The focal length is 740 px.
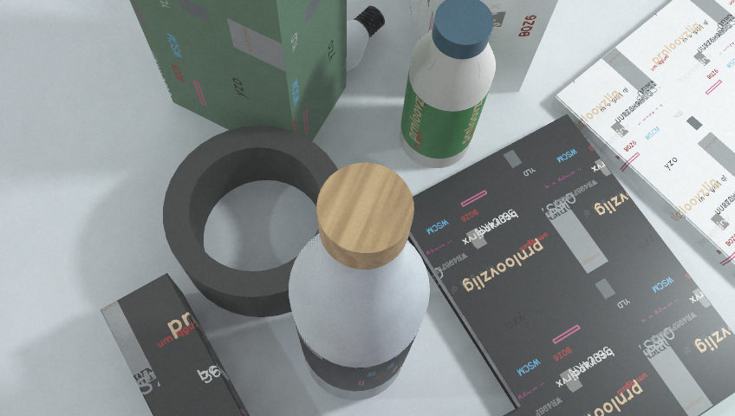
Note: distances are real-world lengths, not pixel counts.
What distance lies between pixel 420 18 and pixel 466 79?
109 millimetres

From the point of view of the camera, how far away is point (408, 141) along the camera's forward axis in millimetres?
473

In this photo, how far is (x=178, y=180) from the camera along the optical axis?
0.43m

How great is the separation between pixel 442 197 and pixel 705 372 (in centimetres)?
18.4

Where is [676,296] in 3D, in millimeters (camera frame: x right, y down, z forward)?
(185, 53, 443)

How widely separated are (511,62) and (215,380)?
26.6cm

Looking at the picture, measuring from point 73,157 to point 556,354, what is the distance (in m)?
0.33

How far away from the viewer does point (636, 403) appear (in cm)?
42.0

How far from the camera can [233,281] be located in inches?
15.97

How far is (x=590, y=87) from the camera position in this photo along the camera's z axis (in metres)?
0.50

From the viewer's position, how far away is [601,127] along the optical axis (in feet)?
1.60

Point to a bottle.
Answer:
(359, 283)

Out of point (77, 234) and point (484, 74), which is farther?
point (77, 234)

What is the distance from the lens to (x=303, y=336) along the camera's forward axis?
31.8 centimetres

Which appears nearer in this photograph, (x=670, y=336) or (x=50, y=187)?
(x=670, y=336)

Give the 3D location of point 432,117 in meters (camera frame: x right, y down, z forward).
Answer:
(0.038, -0.052, 0.426)

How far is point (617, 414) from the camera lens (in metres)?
0.42
